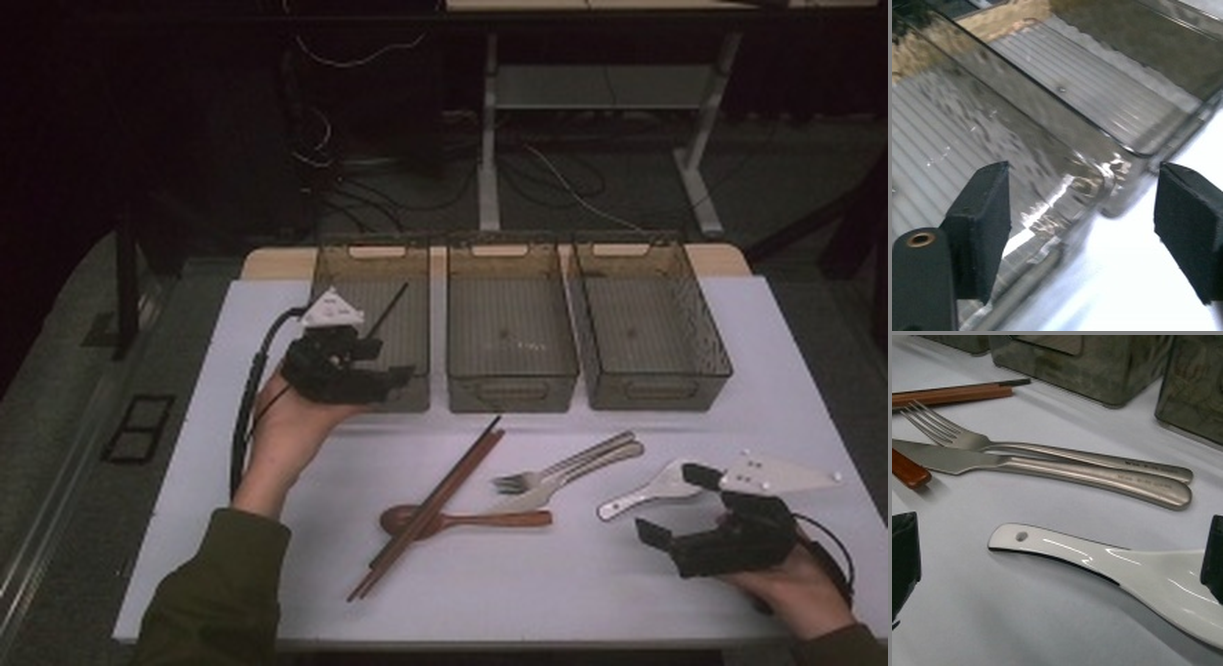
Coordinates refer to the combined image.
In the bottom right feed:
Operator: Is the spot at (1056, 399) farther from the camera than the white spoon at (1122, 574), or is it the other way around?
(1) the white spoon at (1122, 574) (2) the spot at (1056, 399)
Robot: (2) the spot at (1056, 399)
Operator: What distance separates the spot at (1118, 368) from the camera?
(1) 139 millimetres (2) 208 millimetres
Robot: (2) 208 millimetres
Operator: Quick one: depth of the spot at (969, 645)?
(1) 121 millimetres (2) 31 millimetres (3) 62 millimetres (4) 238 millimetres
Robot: (1) 121 millimetres
